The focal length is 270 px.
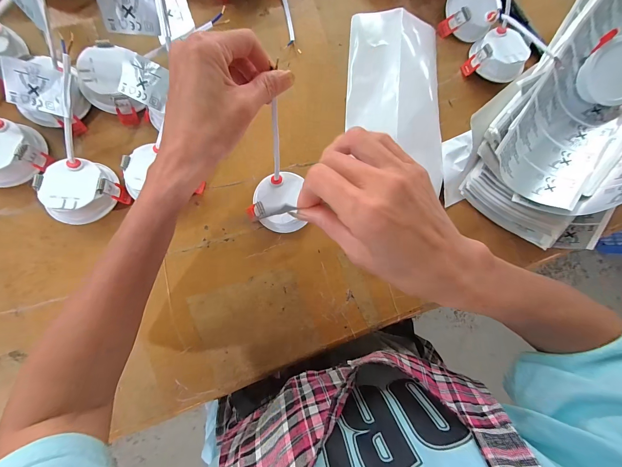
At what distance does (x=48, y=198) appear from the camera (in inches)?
10.76

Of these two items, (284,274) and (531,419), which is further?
(284,274)

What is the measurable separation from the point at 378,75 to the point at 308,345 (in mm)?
345

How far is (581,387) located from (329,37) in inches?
17.03

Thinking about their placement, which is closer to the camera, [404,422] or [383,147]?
[383,147]

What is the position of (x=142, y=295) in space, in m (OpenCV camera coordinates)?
(-0.141, 0.052, 0.228)

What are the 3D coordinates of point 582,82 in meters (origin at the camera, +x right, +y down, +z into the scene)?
(0.333, -0.185, 0.334)

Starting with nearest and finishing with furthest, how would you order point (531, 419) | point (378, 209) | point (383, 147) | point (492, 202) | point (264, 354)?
1. point (378, 209)
2. point (383, 147)
3. point (531, 419)
4. point (264, 354)
5. point (492, 202)

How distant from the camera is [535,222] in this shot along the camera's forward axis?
1.147ft

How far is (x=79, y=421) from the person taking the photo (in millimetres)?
206

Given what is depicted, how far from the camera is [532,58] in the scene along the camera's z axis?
372 millimetres

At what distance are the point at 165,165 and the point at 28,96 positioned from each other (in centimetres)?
20.6

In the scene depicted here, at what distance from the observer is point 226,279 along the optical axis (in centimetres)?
32.5

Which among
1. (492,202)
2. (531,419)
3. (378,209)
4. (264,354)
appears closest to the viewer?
(378,209)

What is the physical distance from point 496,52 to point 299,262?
0.364 meters

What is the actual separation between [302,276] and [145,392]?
0.717ft

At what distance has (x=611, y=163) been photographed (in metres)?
0.314

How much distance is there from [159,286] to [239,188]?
0.147 meters

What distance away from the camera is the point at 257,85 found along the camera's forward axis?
0.699ft

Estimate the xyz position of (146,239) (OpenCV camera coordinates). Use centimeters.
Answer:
(-11.9, 0.4, 19.6)

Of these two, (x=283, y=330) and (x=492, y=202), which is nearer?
(x=283, y=330)

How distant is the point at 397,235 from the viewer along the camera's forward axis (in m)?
0.154

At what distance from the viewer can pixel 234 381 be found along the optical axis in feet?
1.044
